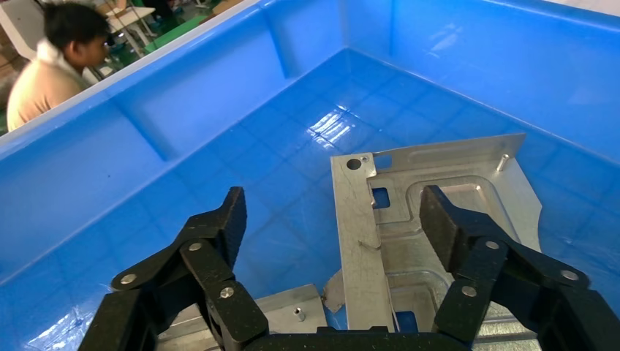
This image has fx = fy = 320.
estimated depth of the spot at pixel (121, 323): 8.1 centimetres
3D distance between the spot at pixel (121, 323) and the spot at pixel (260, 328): 3.7 centimetres
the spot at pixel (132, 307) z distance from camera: 8.6 centimetres
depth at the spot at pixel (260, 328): 7.8 centimetres
